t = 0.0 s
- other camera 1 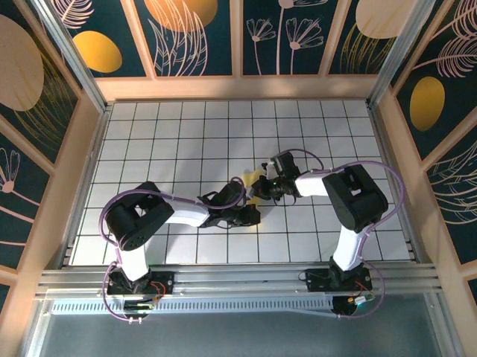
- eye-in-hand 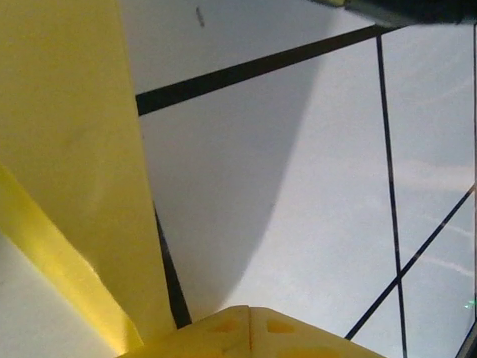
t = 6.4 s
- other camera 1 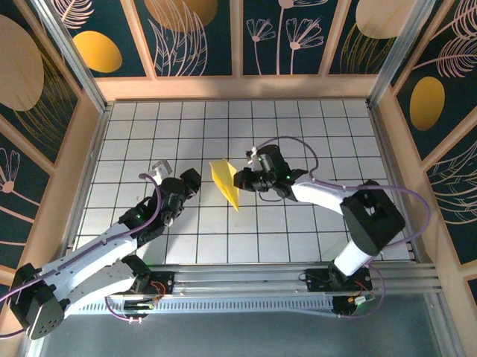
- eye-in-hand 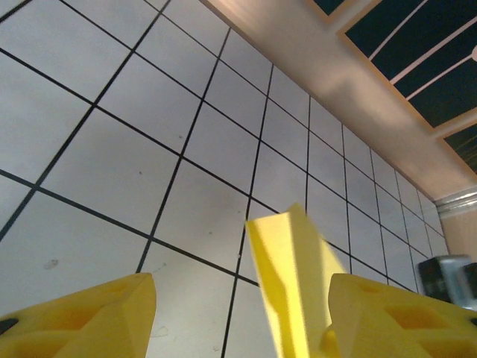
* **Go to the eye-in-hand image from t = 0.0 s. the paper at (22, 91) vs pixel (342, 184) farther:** Pixel (342, 184).
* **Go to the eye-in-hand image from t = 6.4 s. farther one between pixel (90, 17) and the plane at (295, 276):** Pixel (90, 17).
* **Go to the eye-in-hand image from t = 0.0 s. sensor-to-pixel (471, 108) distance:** 208 millimetres.
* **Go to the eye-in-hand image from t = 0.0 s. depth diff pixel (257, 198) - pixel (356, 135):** -30 millimetres.
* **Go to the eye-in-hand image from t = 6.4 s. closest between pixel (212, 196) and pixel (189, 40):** Pixel (212, 196).
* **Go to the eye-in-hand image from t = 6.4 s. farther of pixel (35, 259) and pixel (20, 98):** Pixel (20, 98).
